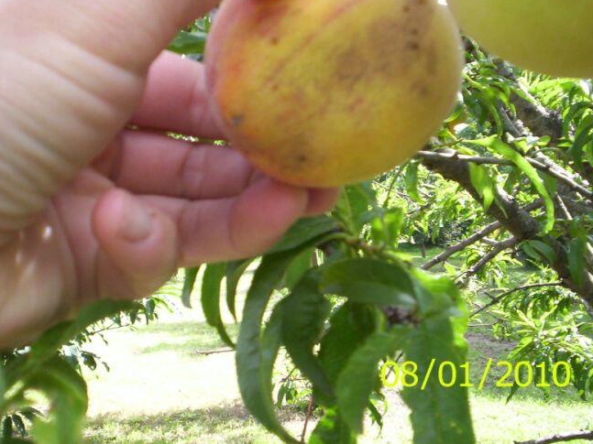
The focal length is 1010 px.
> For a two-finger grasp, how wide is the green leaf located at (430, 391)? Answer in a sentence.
The true width of the green leaf located at (430, 391) is 28 mm.
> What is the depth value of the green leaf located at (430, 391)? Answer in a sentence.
The green leaf located at (430, 391) appears at a camera distance of 439 mm.
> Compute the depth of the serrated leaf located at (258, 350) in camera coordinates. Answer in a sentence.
From the viewpoint of this photo, the serrated leaf located at (258, 350) is 479 mm away.
